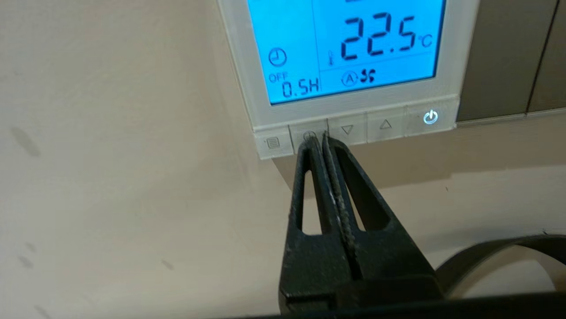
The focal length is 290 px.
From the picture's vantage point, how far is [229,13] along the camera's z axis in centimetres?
9.2

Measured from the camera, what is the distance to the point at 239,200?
163 millimetres

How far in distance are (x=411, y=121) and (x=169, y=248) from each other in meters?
0.163

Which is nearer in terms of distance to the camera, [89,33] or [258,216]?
[89,33]

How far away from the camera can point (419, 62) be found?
10.4cm

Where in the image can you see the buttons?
(384, 125)

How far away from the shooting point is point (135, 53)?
0.113 metres

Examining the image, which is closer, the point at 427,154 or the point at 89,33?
the point at 89,33

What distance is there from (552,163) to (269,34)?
0.168 metres

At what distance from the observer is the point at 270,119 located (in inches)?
4.51

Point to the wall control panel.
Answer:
(354, 111)

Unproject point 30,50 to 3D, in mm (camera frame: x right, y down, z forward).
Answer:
(-101, -44, 111)

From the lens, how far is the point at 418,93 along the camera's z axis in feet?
0.362

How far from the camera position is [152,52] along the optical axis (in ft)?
0.372

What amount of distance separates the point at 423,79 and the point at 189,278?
7.71 inches

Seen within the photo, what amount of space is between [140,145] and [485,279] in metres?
0.260

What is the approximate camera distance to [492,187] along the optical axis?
163 mm

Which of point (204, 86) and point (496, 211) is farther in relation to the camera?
point (496, 211)

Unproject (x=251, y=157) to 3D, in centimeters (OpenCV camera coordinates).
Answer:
(-1.7, -0.2, 14.5)
